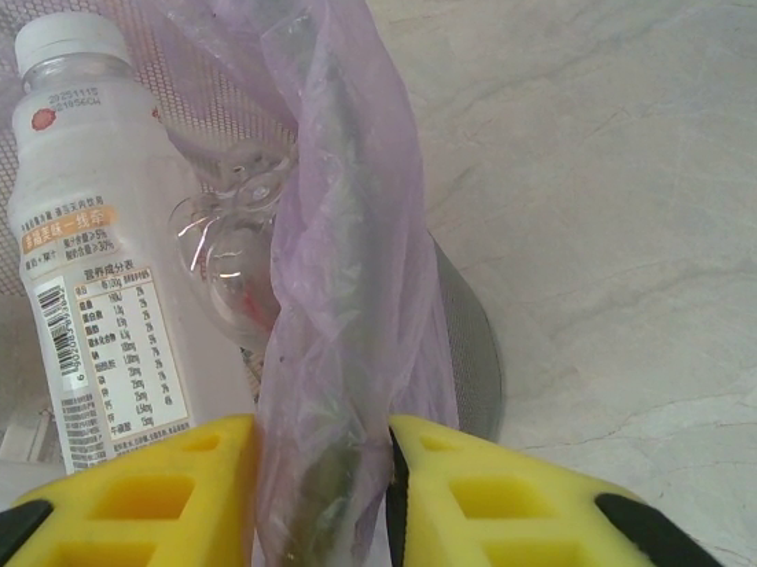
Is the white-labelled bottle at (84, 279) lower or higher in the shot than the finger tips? higher
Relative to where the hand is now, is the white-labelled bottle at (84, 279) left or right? left
